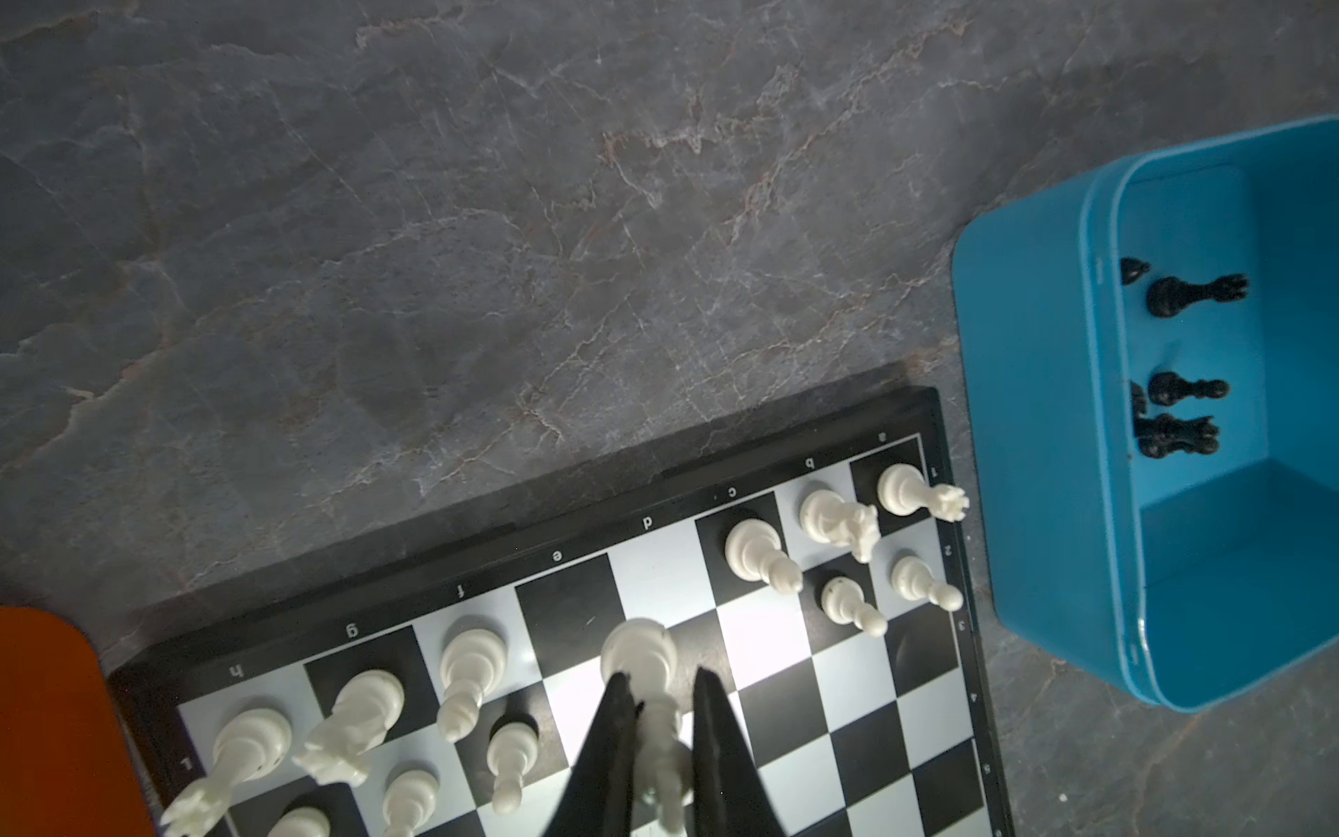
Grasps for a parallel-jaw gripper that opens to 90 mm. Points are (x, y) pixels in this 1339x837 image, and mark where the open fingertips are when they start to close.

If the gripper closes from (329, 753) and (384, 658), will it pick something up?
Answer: Yes

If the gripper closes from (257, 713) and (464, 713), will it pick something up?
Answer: No

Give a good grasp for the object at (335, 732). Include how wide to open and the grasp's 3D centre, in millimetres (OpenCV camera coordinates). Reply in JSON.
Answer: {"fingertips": [[302, 718], [425, 693]], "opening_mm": 32, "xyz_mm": [-87, 76, 136]}

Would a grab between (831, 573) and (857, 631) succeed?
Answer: Yes

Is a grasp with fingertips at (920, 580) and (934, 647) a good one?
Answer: No

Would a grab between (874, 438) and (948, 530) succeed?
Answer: Yes

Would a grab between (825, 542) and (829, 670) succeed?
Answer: No

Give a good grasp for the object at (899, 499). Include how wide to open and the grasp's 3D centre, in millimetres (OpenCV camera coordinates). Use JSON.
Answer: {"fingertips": [[891, 539], [918, 444]], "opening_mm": 35, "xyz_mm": [89, 23, 174]}

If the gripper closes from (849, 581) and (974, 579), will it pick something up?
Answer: No

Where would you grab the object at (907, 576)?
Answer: [[879, 587], [949, 574]]

